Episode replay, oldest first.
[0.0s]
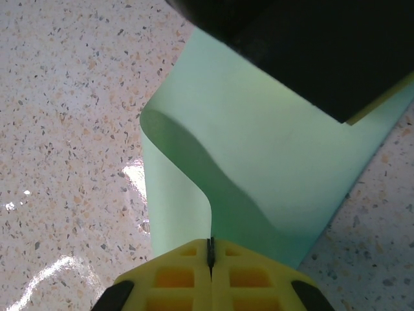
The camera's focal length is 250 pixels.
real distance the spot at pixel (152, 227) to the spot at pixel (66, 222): 5.7cm.
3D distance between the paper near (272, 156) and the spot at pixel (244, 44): 6.8cm.
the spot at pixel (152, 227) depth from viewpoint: 12.3cm.
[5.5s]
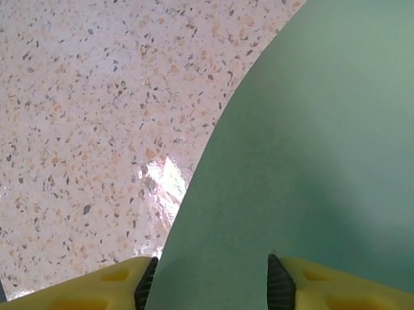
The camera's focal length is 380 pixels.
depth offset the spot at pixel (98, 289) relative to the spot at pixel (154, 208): -8.3cm.
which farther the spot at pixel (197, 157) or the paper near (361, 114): The spot at pixel (197, 157).
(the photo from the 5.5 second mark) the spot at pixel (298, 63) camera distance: 13.8cm.
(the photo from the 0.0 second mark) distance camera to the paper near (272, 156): 10.5cm.
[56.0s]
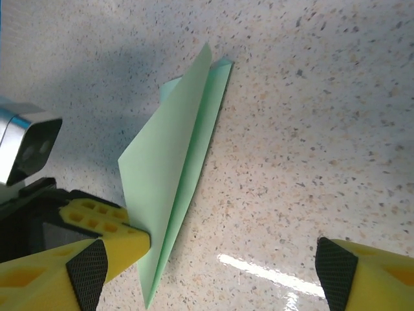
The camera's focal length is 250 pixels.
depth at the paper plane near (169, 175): 17.8cm.
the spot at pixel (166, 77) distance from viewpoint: 23.0cm.
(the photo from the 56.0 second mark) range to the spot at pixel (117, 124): 27.8cm.
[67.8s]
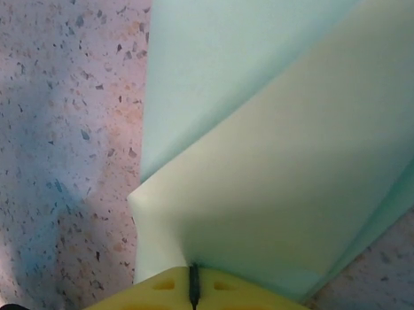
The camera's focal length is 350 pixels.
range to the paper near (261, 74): 7.4cm.
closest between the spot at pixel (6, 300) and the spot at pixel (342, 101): The spot at pixel (342, 101).
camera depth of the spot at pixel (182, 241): 9.2cm.
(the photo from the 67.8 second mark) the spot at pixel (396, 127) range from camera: 6.2cm.
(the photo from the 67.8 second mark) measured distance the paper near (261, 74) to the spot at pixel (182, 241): 4.7cm.
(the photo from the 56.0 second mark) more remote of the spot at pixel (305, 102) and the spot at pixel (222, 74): The spot at pixel (222, 74).
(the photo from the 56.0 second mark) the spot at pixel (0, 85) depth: 58.7cm.
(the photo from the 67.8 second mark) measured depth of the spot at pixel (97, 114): 10.7cm.
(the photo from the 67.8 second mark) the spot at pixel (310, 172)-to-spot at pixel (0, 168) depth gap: 7.6cm.
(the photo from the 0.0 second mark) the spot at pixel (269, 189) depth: 10.5cm.
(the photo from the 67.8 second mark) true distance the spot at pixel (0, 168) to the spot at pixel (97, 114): 7.2cm.
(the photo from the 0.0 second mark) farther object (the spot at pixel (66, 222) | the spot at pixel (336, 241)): The spot at pixel (66, 222).
